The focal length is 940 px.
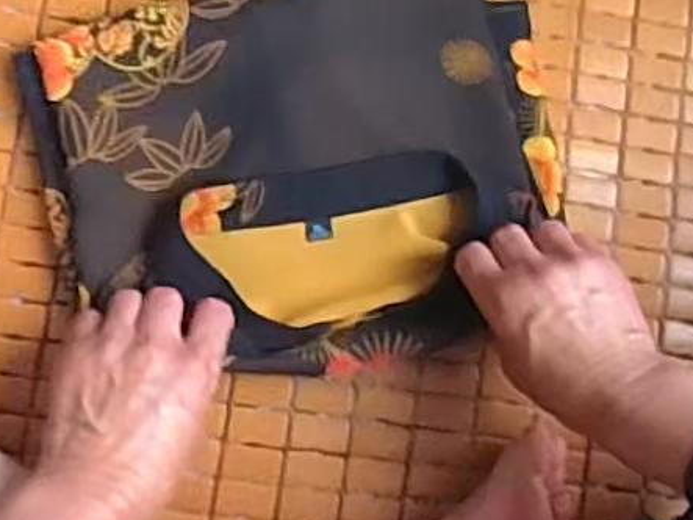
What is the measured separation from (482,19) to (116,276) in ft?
0.839

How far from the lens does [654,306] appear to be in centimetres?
55.4

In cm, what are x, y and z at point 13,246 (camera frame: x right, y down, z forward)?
(-18.5, -0.8, 53.4)

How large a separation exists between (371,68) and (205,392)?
0.208m

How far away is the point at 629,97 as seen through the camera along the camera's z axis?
569mm

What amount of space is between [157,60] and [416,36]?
147 mm

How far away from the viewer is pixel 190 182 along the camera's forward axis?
0.525 metres

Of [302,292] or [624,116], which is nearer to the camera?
[302,292]

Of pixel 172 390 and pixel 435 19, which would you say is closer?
pixel 172 390

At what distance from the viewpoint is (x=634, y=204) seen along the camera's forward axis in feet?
1.849

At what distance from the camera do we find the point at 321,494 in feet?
1.748

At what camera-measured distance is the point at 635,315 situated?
460mm

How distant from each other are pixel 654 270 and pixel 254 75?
264 mm

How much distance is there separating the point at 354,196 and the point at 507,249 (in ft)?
0.313

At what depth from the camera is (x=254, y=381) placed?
1.746ft

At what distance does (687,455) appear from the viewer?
392 millimetres

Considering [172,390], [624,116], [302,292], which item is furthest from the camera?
[624,116]

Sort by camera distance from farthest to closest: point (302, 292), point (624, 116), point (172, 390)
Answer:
point (624, 116) → point (302, 292) → point (172, 390)

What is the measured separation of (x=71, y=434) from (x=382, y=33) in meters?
0.273

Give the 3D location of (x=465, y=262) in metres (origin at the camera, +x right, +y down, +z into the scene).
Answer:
(0.063, 0.001, 0.490)

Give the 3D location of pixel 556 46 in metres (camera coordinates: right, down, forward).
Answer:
(0.129, -0.131, 0.566)

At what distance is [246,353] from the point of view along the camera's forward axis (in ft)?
1.635

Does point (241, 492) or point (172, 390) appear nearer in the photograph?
point (172, 390)
